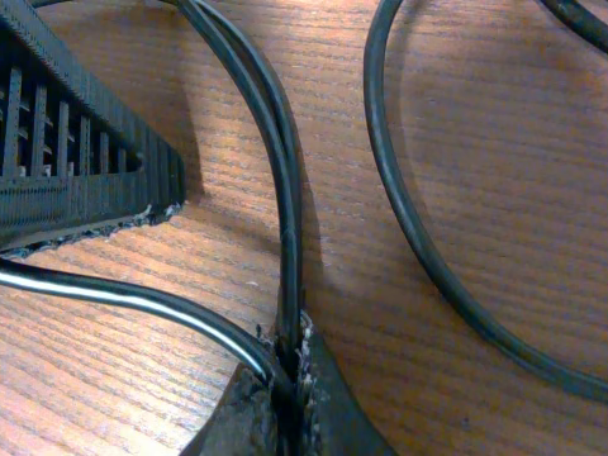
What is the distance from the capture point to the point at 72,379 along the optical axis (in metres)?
0.109

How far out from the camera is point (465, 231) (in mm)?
100

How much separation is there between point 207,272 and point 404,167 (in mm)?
58

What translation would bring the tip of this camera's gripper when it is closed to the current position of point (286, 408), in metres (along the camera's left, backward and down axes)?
(-0.003, 0.027, -0.005)

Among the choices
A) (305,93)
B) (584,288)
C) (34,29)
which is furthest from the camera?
(305,93)

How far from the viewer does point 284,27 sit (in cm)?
12.2

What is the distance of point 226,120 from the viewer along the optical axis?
0.118 metres

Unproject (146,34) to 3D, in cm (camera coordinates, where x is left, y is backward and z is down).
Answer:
(5.2, -13.1, -6.3)

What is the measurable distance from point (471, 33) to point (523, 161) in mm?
38

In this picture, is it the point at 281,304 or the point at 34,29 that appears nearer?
the point at 34,29

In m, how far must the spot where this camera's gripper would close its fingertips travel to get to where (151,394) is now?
0.036

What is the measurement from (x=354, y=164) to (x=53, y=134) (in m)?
0.070

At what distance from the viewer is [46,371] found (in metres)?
0.111

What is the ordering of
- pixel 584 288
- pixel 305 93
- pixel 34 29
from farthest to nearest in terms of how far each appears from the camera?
pixel 305 93
pixel 584 288
pixel 34 29

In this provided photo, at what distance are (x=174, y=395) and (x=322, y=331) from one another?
0.042 metres

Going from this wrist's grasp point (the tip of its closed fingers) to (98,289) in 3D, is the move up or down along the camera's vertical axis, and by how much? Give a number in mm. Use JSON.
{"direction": "up", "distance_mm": 22}

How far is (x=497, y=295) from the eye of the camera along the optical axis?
0.315 ft

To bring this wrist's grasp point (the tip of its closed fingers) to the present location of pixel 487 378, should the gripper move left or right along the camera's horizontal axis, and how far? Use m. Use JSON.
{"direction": "right", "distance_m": 0.046}

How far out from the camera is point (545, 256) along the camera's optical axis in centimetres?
9.6

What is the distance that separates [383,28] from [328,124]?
0.096ft

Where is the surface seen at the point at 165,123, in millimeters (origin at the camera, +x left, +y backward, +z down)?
(42, -122, -32)

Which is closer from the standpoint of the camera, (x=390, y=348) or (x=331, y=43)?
(x=390, y=348)

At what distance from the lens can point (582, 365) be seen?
0.296ft

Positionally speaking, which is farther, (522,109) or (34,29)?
(522,109)

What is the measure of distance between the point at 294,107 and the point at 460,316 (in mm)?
69

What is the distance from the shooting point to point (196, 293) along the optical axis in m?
0.108

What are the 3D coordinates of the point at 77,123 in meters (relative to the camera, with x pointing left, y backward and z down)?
(0.047, -0.082, -0.022)
